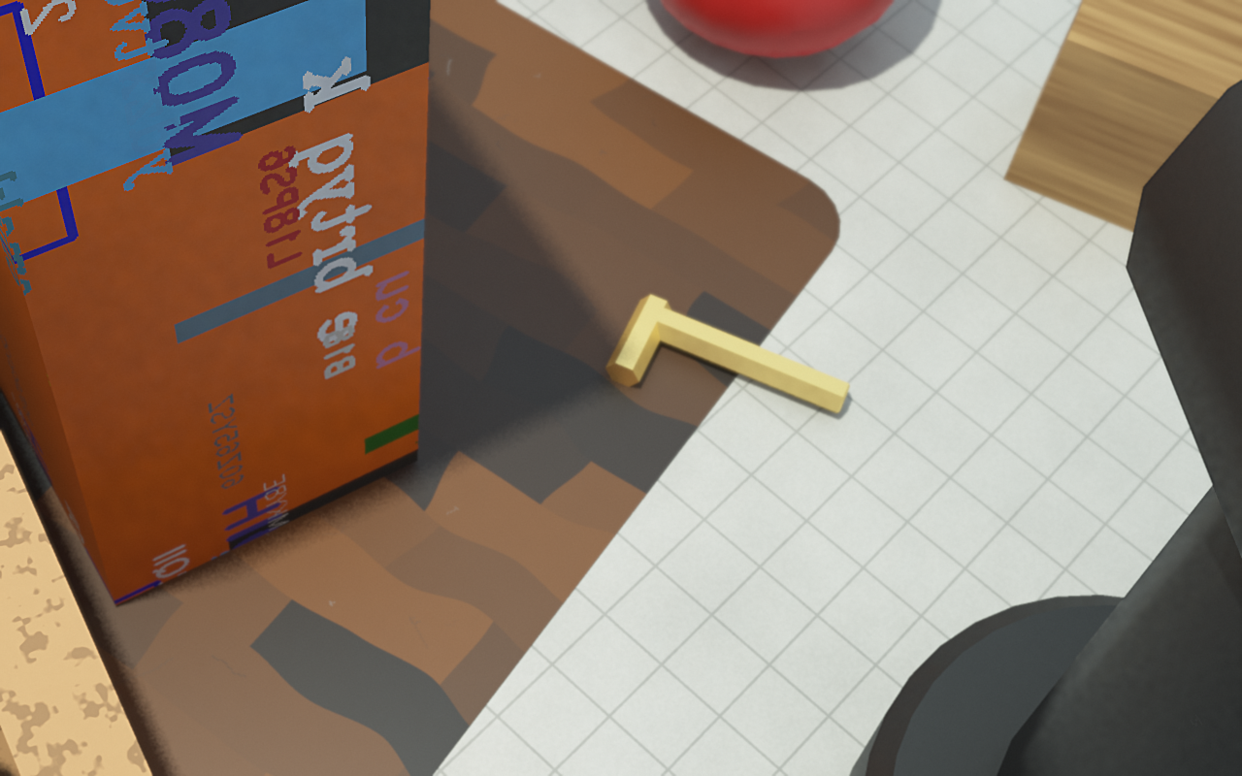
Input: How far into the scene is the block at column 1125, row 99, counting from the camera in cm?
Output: approx. 38.8 cm
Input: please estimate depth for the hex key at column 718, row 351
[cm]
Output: approx. 38.0 cm
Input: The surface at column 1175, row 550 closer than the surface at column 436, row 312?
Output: yes
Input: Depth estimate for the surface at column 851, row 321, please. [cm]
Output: approx. 39.5 cm
